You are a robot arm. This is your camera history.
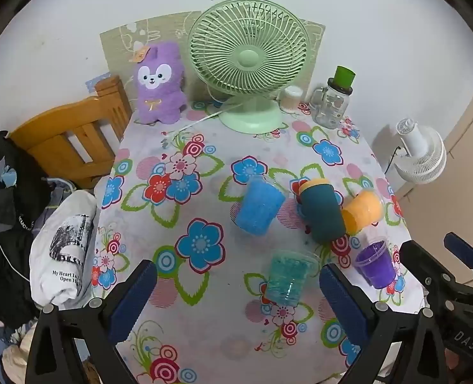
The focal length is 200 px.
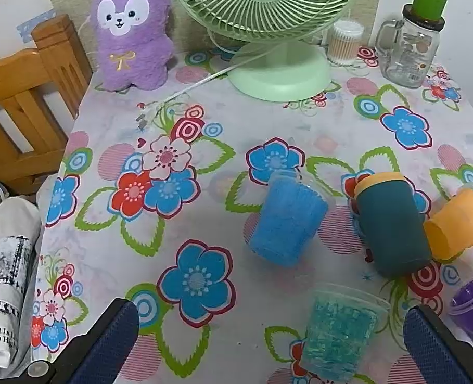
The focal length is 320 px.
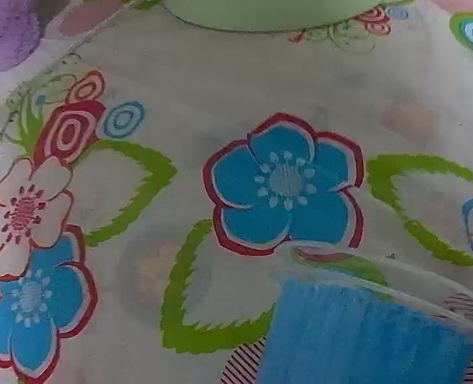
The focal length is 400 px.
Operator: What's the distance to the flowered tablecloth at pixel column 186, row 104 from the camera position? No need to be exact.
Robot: 23 cm from the camera.
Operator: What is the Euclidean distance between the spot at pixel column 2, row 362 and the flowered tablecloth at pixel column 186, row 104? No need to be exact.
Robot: Around 17 cm, point to point.
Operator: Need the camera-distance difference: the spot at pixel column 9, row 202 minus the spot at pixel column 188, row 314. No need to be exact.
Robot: Around 5 cm deeper.
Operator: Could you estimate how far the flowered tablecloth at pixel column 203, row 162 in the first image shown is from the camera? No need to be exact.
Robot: I'd estimate 42 cm.
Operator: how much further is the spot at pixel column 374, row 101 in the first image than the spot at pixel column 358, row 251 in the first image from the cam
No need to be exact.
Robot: It's 25 cm farther away.
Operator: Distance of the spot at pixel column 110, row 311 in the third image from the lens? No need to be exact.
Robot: It's about 17 cm away.
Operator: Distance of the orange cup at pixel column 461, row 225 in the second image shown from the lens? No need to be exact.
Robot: 29 cm or so.
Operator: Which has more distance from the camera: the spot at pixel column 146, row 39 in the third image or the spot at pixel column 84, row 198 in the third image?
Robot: The spot at pixel column 146, row 39 in the third image lies farther out.
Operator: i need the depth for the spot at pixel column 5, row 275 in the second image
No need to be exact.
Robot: Around 45 cm.
